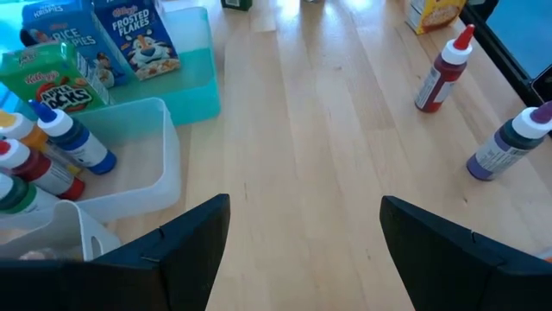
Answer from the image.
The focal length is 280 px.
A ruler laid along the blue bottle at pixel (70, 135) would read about 11.6cm.
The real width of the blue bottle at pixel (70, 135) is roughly 3.3cm.
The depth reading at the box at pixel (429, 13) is 44.4cm.
